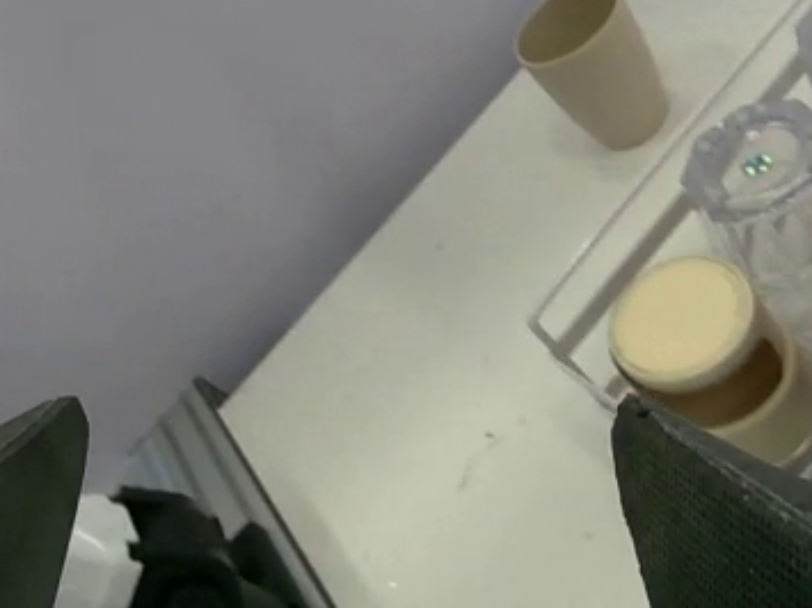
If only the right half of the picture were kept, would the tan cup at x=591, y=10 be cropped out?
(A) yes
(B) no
(B) no
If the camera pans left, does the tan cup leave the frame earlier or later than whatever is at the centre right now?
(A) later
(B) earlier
(B) earlier
